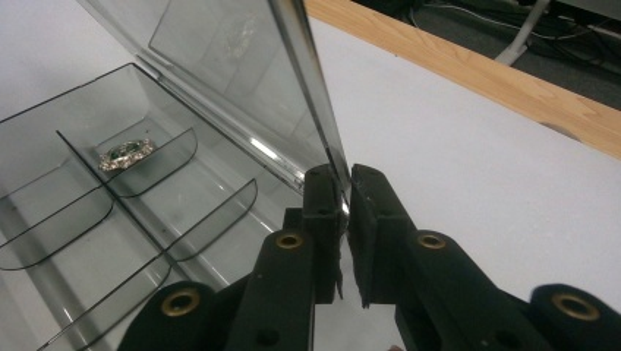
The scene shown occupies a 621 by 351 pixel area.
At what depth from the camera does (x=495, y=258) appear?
0.182m

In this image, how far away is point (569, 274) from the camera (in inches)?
7.01

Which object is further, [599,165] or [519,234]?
[599,165]

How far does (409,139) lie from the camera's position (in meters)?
0.235

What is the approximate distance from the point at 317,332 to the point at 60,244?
0.489 feet

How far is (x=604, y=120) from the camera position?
28.5 cm

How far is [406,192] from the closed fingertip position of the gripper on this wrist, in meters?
0.109

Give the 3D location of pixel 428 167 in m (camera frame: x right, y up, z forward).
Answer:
(0.082, 0.005, 0.220)

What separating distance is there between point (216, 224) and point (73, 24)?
29.4 centimetres

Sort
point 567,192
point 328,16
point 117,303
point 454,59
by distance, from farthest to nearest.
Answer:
1. point 328,16
2. point 454,59
3. point 567,192
4. point 117,303

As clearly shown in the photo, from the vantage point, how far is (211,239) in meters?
0.182

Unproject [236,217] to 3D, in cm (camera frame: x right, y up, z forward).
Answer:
(-4.3, -2.5, 18.8)

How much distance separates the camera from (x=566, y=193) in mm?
211

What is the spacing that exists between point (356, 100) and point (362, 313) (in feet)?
0.542

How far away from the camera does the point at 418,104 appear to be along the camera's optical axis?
0.259 metres

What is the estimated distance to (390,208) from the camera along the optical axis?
81 mm

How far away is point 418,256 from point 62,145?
23.1cm

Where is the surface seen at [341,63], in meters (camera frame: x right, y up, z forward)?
(0.029, 0.102, 0.290)

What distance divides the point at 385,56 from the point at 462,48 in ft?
0.371

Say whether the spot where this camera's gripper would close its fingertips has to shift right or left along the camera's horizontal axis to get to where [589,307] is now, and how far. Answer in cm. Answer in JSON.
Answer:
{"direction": "right", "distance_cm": 3.9}

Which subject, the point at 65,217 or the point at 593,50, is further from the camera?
the point at 593,50

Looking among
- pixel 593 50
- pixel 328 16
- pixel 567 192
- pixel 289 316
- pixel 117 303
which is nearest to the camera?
pixel 289 316

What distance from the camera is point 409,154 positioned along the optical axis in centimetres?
22.7

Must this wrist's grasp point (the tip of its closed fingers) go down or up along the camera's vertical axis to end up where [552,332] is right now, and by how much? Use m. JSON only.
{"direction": "down", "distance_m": 0.019}

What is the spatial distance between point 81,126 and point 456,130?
0.264 metres

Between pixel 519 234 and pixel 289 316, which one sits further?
pixel 519 234

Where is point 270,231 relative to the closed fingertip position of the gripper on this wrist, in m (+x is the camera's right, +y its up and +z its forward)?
(-0.032, -0.027, 0.074)
